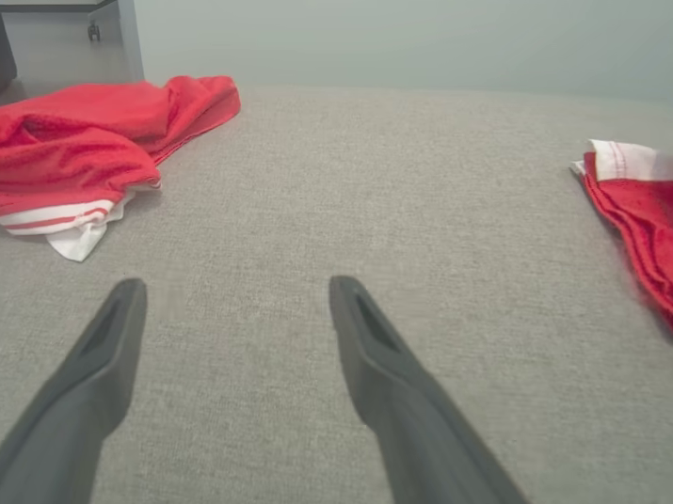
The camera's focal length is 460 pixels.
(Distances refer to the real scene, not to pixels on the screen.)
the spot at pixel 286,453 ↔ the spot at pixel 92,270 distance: 6 in.
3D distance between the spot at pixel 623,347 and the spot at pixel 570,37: 26 in.
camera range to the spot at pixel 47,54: 70 in.
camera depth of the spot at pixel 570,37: 29 in.
